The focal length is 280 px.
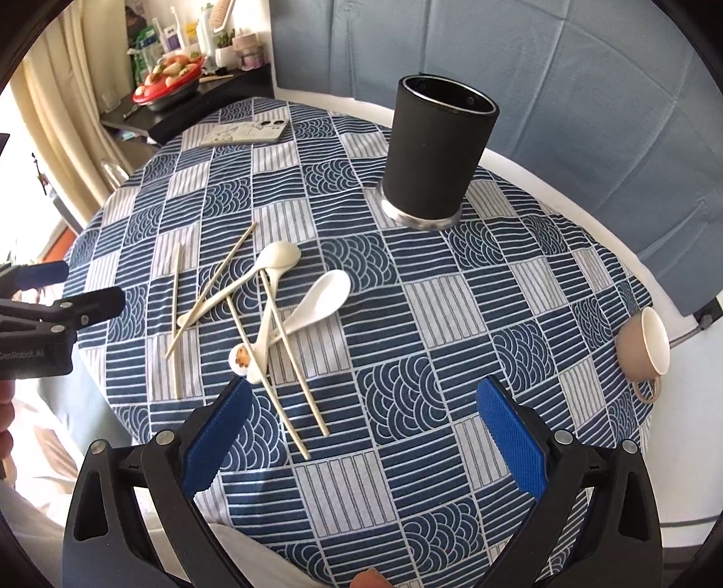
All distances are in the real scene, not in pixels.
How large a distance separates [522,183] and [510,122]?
114mm

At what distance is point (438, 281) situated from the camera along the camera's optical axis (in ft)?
0.961

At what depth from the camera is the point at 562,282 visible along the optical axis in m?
0.309

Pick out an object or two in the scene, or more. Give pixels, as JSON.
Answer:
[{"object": "beige cup", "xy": [646, 348]}]

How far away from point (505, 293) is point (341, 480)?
26.1cm

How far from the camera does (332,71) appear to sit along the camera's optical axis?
1.429 ft

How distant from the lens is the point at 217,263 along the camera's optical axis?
0.944ft

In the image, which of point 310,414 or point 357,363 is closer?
point 310,414

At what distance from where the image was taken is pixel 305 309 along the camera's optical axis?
26.0 centimetres

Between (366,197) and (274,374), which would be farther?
(366,197)

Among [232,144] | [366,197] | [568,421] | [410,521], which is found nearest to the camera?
[410,521]

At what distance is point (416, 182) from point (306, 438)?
27.4cm

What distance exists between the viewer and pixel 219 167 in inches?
14.37

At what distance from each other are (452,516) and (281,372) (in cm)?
21.1

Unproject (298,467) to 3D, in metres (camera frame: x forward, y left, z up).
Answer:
(0.204, 0.053, -0.143)

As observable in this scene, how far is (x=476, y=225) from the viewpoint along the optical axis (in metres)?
0.337

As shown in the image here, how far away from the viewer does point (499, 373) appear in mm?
251

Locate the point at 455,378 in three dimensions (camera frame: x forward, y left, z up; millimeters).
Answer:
(247, -90, -74)
